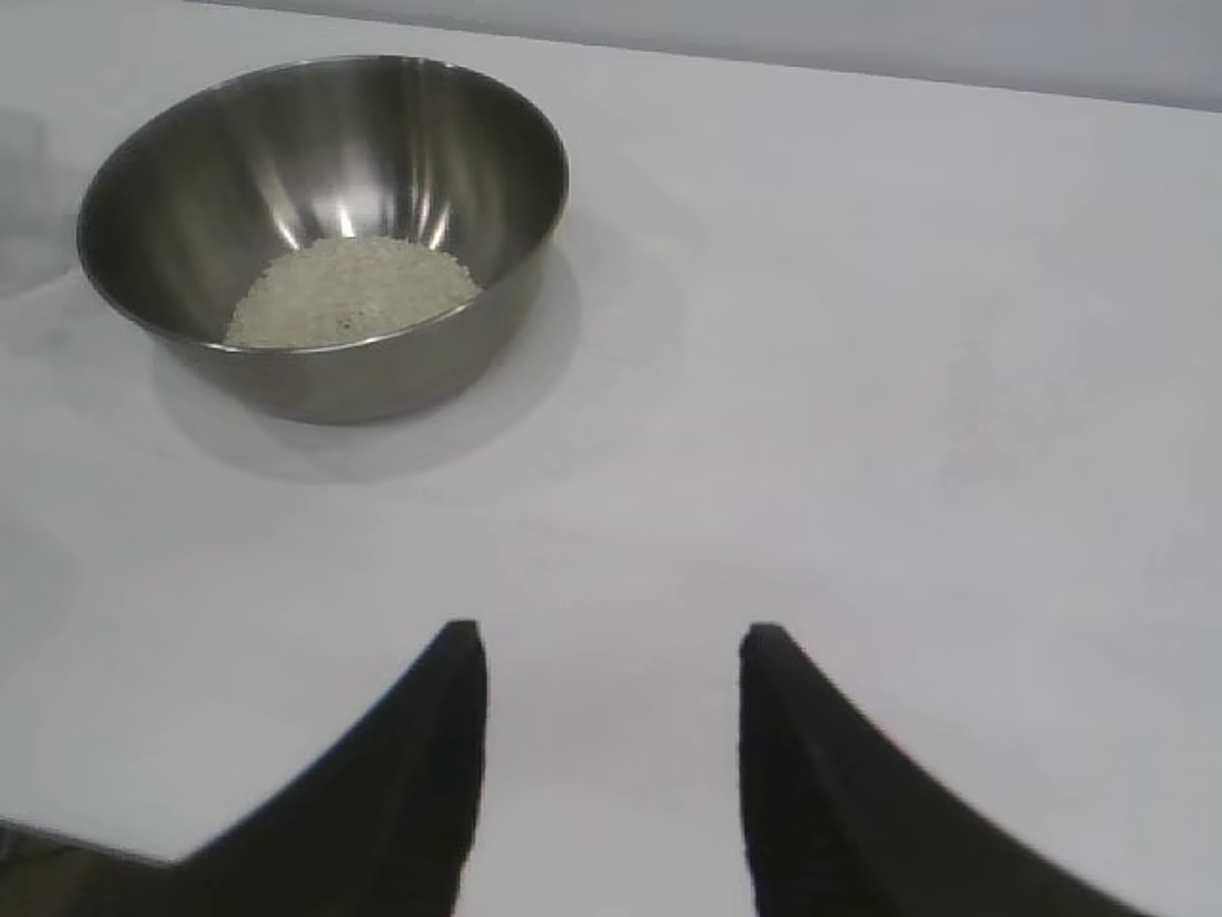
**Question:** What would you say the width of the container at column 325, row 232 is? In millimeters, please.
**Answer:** 181 millimeters.

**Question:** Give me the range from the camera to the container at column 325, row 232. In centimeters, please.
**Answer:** 47.2 centimeters.

